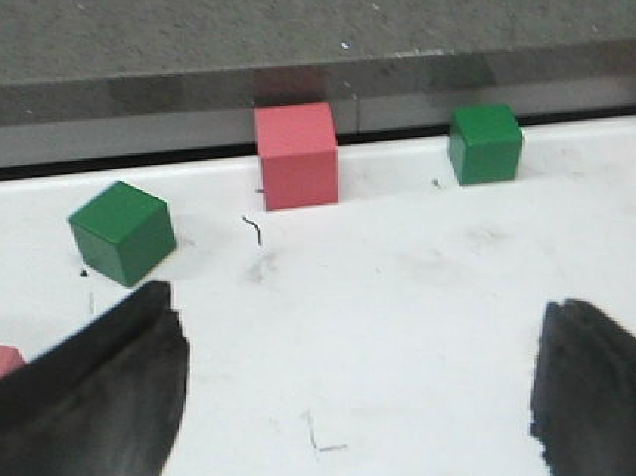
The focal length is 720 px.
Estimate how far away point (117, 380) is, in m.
0.086
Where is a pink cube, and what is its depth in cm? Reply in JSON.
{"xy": [297, 148], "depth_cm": 53.9}
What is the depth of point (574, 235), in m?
0.561
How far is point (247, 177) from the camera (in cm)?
60.0
